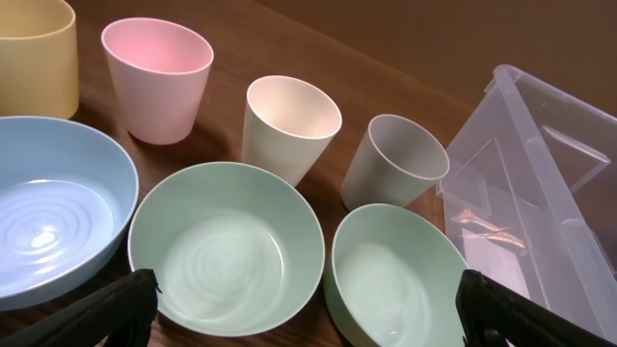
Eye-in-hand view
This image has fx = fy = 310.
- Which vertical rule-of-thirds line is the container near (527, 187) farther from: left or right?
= left
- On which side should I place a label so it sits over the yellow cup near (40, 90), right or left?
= left
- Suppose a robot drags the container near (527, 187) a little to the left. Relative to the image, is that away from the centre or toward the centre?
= toward the centre
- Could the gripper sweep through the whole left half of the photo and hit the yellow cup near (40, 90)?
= yes
